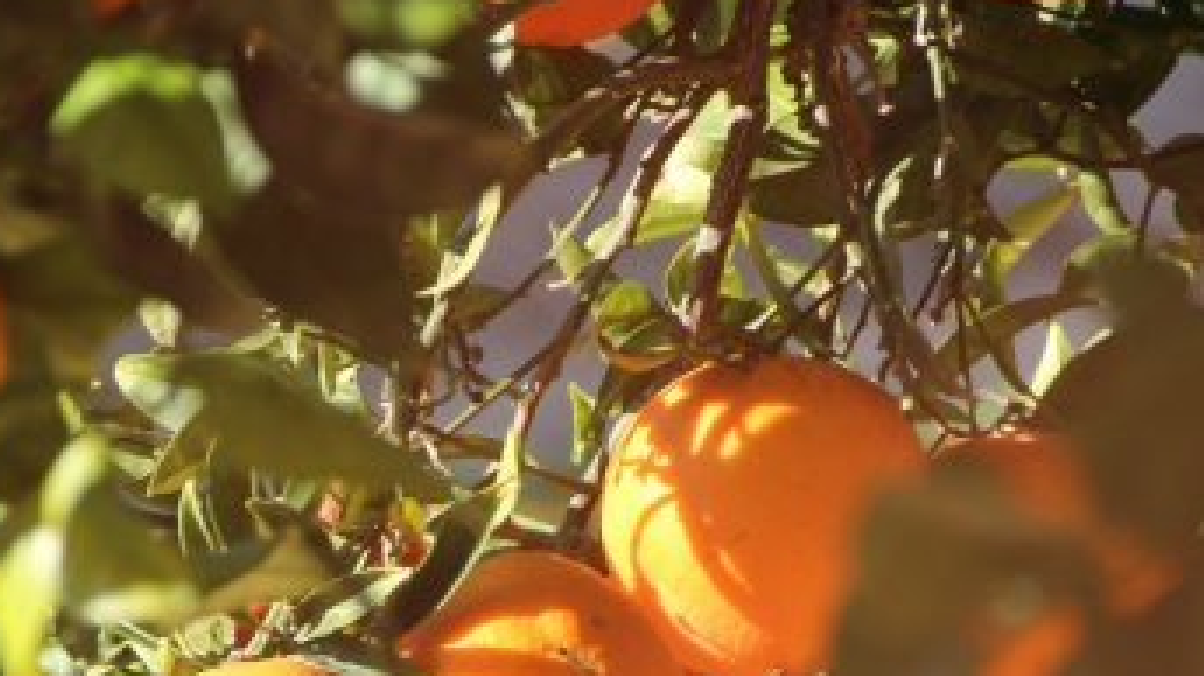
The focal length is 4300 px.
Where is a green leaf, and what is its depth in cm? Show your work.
Location: (267, 422)
Opposite edges: (117, 366), (449, 488)
Size in the image = sqrt((449 - 117)^2 + (488 - 366)^2) = 354 px
True size ≈ 6.7 cm
Depth = focal length * true size / size in the image = 4300 * 6.7 / 354 = 81.4 cm
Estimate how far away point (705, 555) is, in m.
0.991
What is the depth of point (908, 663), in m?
0.664
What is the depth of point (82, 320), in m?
0.795
